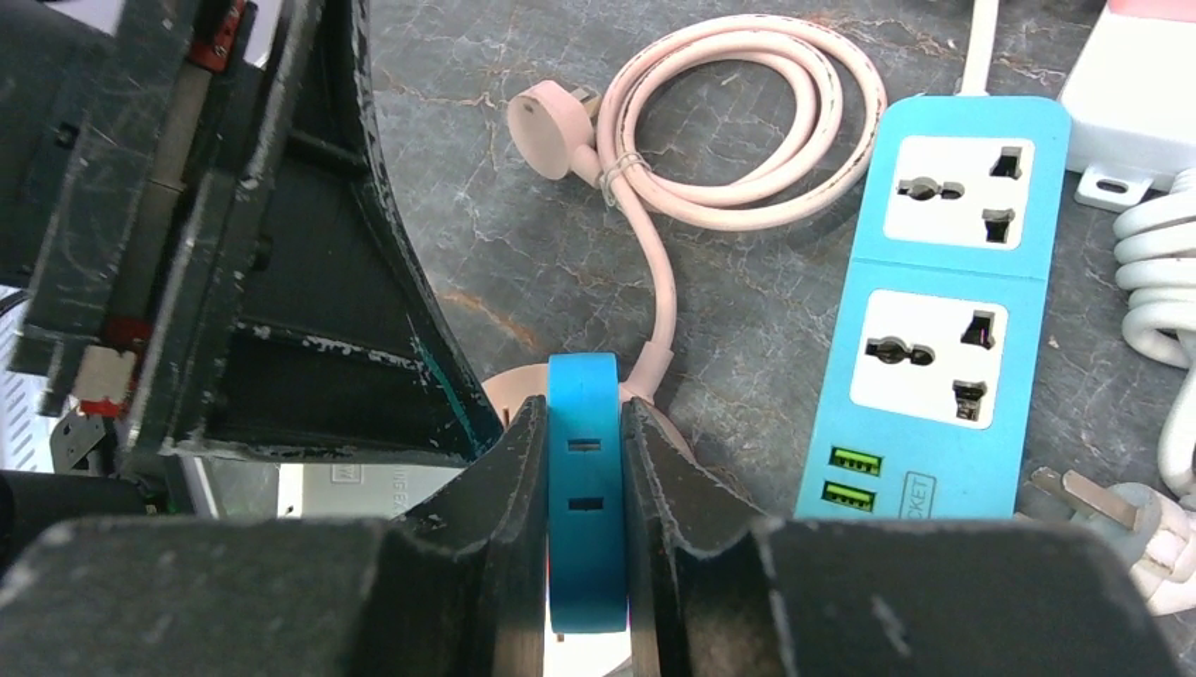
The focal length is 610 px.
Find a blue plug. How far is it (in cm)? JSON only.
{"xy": [583, 495], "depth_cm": 12.4}
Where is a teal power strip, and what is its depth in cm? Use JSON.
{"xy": [938, 310], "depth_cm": 16.3}
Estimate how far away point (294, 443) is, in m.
0.12
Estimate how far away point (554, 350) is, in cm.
24.0
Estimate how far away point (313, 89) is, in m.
0.12
